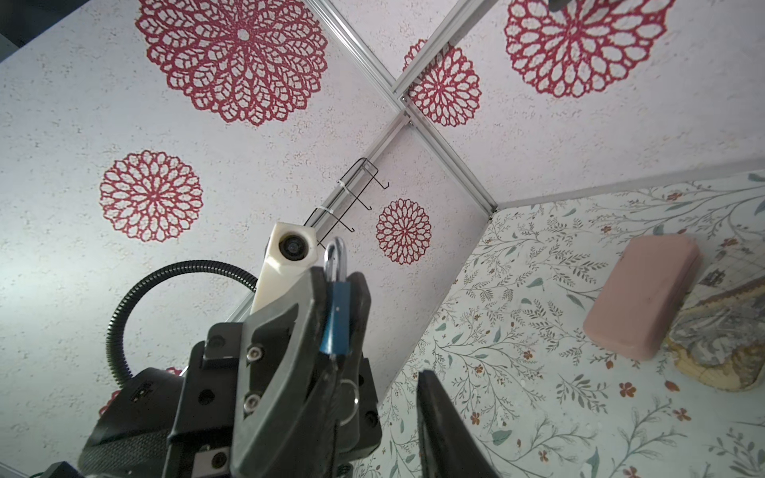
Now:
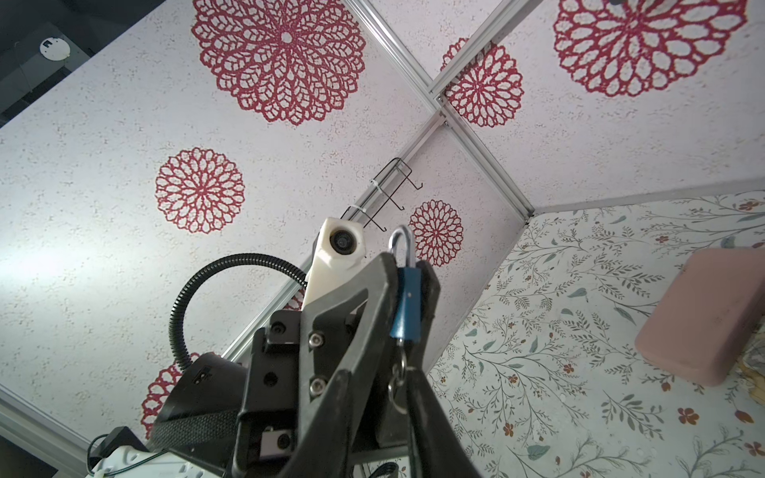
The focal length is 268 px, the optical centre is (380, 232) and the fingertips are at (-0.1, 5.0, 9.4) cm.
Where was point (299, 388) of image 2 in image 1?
[236, 404]
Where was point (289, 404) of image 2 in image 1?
[226, 421]
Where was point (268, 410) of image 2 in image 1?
[202, 429]
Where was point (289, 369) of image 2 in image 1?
[228, 384]
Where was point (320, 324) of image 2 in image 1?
[259, 337]
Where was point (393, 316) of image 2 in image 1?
[322, 331]
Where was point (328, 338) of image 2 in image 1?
[268, 351]
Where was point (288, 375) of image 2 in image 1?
[227, 391]
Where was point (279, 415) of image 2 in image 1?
[215, 434]
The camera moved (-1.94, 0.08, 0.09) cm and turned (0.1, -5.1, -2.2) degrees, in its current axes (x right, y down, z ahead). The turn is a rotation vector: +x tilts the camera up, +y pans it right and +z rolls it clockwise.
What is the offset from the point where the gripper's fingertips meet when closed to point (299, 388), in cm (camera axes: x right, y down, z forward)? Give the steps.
In image 1: (236, 404)
Lens distortion: small
Corrected for the turn = (236, 404) rotated by (-0.1, 5.1, 2.2) degrees = (259, 392)
Parallax in x = 259 - 299 = -40 px
Pixels from centre = 259 - 380 = -121 px
Depth = (focal length × move right - pixels from centre × move ahead) / parallax = (268 × (-1.94) - (-121) × 0.09) / (-40) = (-519.92 - (-10.89)) / (-40) = -509.03 / (-40) = 12.7 cm
Right of the camera ≈ -3.8 cm
Down from the camera ≈ 6.9 cm
From the fingertips = (right, down, depth) - fingertips = (-3.8, 6.9, 12.7) - (-0.1, 5.0, 9.4) = (-3.7, 1.9, 3.3) cm
If I closed now, would that point be between the fingertips? no
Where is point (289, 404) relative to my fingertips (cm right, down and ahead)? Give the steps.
In image 1: (226, 421)
Lens distortion: small
Corrected for the turn = (226, 421) rotated by (-0.1, 5.1, 2.2) degrees = (249, 408)
Parallax in x = 249 - 289 = -40 px
Pixels from centre = 249 - 380 = -131 px
Depth = (focal length × move right - pixels from centre × move ahead) / parallax = (268 × (-1.94) - (-131) × 0.09) / (-40) = (-519.92 - (-11.79)) / (-40) = -508.13 / (-40) = 12.7 cm
Right of the camera ≈ -4.3 cm
Down from the camera ≈ 7.6 cm
From the fingertips = (right, down, depth) - fingertips = (-4.3, 7.6, 12.7) - (-0.1, 5.0, 9.4) = (-4.2, 2.6, 3.3) cm
If I closed now, would that point be between the fingertips? no
